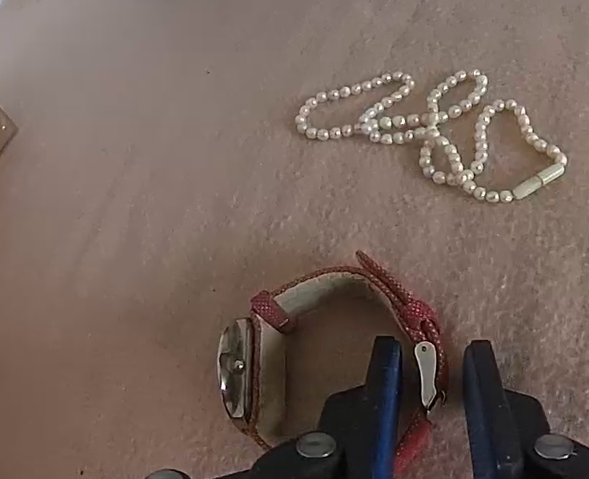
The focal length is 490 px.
Pixel 265,195 appears at a camera distance of 6.9 inches.
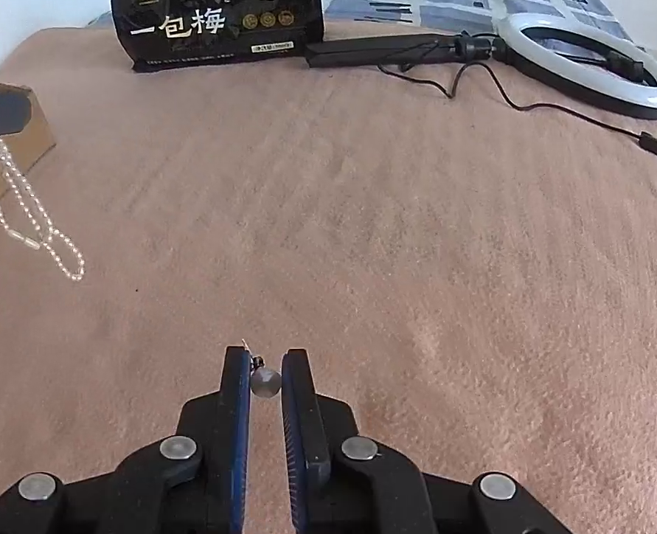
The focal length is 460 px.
Pixel 584,257 appears at a camera distance of 10.7 inches.
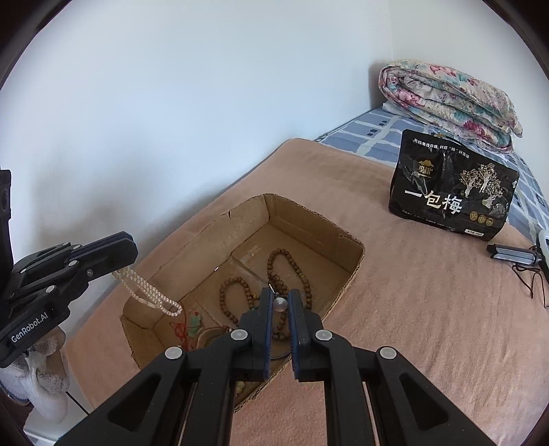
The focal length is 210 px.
Pixel 223,127 appears at a camera distance of 14.4 inches.
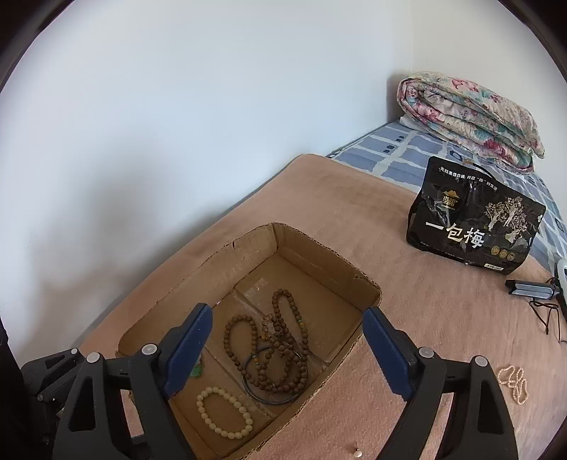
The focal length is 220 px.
Pixel 250,335 appears at a camera distance of 9.4 inches.
